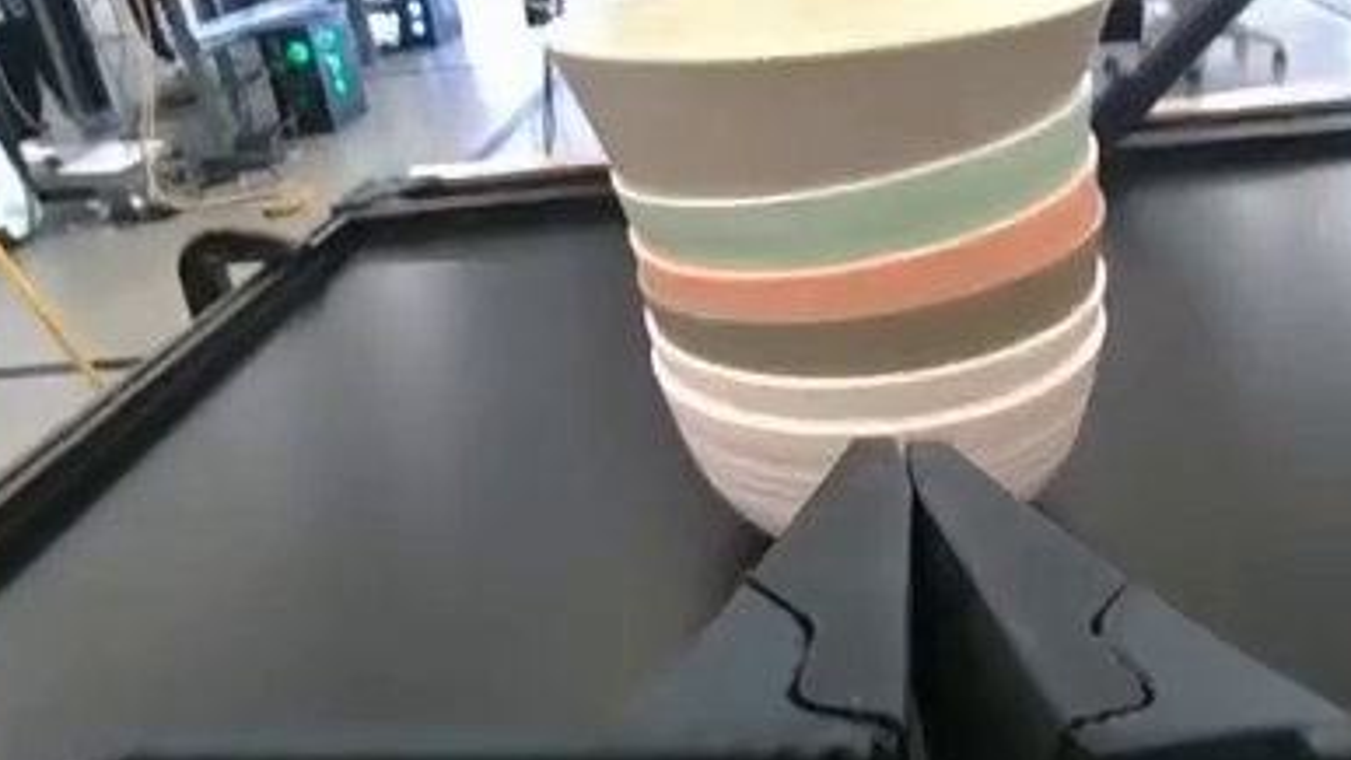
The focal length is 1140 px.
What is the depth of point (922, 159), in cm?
29.6
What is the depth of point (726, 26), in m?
0.399
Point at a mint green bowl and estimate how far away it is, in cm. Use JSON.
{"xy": [911, 208], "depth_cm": 30.2}
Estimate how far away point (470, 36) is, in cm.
603.0
